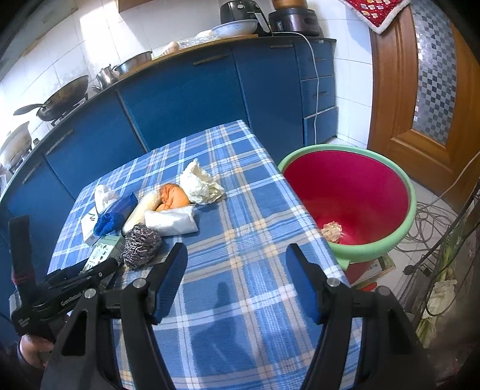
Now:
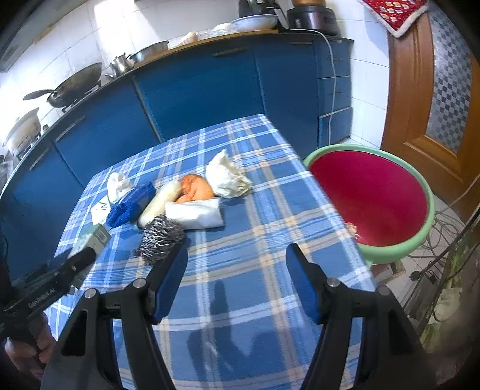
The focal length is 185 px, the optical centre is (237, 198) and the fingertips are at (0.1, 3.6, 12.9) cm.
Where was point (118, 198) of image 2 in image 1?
[104, 209]
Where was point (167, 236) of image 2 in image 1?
[145, 243]
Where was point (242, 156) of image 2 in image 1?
[218, 163]
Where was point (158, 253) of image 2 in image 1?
[139, 258]
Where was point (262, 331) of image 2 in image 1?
[232, 329]
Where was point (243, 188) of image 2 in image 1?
[215, 194]
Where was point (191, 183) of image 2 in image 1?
[169, 192]
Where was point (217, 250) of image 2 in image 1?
[192, 254]
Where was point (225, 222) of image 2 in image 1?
[199, 228]
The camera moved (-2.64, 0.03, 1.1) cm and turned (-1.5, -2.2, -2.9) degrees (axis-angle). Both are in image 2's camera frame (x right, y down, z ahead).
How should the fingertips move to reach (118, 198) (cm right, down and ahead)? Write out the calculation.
In image 1: (104, 209)
Lens distortion: too large to triangulate
Depth by eye ~ 27.5 cm
Right of the camera ~ -21.0 cm
Down from the camera ~ 0.0 cm
From the fingertips = (right, down, depth) - fingertips = (-21.0, 0.0, 27.5) - (0.1, 3.6, 12.9) = (-21.1, -3.6, 14.6) cm
Between the fingers? no
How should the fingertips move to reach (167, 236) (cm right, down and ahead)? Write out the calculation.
In image 1: (145, 243)
Lens distortion: too large to triangulate
Depth by eye ~ 18.3 cm
Right of the camera ~ -7.4 cm
Down from the camera ~ 4.0 cm
From the fingertips = (right, down, depth) - fingertips = (-7.4, 4.0, 18.3) - (0.1, 3.6, 12.9) = (-7.5, 0.4, 5.4) cm
Between the fingers? no
